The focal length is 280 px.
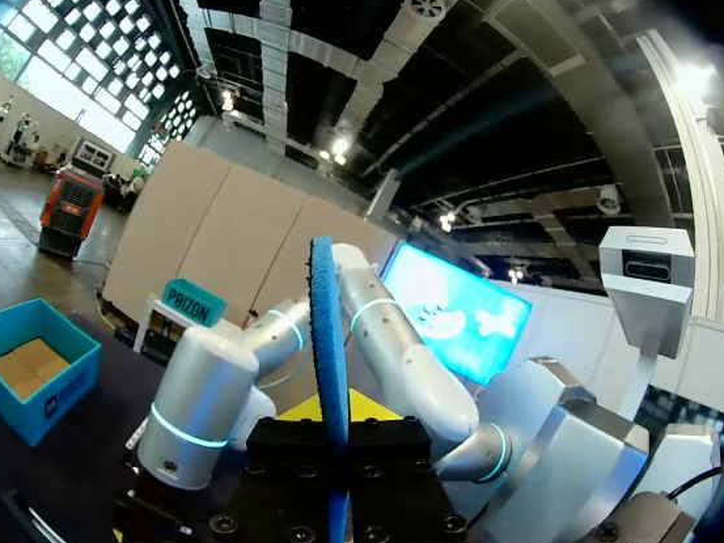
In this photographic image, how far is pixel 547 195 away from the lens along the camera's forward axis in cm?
472.0

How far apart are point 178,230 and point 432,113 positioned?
4.80 m

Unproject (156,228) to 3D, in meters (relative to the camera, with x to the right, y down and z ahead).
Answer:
(-1.835, -0.419, 1.972)

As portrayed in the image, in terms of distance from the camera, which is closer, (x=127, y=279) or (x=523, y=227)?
(x=127, y=279)

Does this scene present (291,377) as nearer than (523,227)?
Yes

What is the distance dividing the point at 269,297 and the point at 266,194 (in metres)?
0.85

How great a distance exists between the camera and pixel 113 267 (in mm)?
1873

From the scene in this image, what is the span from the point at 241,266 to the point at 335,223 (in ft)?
2.75

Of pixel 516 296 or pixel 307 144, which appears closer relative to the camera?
pixel 516 296

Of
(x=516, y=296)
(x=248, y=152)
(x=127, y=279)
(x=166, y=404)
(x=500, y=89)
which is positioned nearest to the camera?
(x=166, y=404)

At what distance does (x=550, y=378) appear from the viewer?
0.39m

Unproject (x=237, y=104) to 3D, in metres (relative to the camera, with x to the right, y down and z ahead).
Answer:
(-3.661, -5.203, 6.712)

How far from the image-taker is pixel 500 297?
171.8 cm

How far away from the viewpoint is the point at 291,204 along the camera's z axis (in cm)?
215.2

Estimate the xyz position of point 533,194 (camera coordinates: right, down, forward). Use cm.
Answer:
(376.2, -171.2, 504.8)

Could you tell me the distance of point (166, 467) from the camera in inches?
7.04

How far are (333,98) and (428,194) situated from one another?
3.48 metres

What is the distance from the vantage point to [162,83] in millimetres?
4703

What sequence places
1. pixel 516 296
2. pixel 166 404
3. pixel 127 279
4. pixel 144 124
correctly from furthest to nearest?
1. pixel 144 124
2. pixel 127 279
3. pixel 516 296
4. pixel 166 404

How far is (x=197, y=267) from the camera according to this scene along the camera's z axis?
2.03 m

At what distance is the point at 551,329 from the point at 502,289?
1.18 meters

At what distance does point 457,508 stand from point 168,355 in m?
1.86

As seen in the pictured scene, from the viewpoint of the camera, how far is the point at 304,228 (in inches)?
84.81
